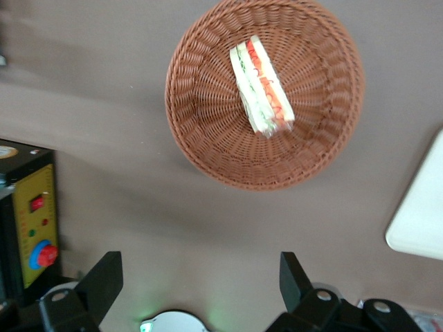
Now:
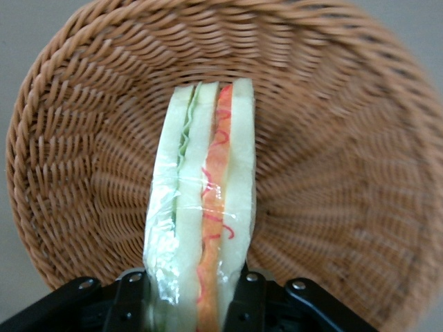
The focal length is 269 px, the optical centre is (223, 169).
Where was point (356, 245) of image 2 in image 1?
[329, 91]
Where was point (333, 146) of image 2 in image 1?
[301, 49]
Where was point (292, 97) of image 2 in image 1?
[274, 35]
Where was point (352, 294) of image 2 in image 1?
[335, 112]
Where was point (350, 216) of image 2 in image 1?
[321, 78]
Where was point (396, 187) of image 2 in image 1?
[332, 53]
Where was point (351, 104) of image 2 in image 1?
[299, 26]
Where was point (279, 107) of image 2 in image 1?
[271, 41]
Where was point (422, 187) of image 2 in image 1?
[338, 47]
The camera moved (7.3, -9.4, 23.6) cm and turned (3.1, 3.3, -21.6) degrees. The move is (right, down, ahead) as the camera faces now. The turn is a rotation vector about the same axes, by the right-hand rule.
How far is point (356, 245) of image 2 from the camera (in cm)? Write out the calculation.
Match in image 1: (329, 91)
Lens distortion: small
Without the rotation = (329, 91) rotated by (-3.1, -3.3, 21.6) degrees = (329, 148)
Parallax in y = 148 - 245 = -97 px
Pixels from centre = 148 - 169 = -21 px
Depth = (focal length * move down - pixels from centre * move ahead) / parallax = (269 * (-9.4) - (-21) * 23.6) / (-97) = (-2528.6 - (-495.6)) / (-97) = -2033 / (-97) = 21.0 cm
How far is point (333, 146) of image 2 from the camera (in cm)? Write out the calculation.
Match in image 1: (301, 49)
Lens distortion: small
Without the rotation = (301, 49) rotated by (-3.1, -3.3, 21.6) degrees = (318, 100)
Parallax in y = 100 - 146 = -46 px
Pixels from centre = 100 - 169 = -69 px
Depth = (focal length * move down - pixels from centre * move ahead) / parallax = (269 * (-9.4) - (-69) * 23.6) / (-46) = (-2528.6 - (-1628.4)) / (-46) = -900.2 / (-46) = 19.6 cm
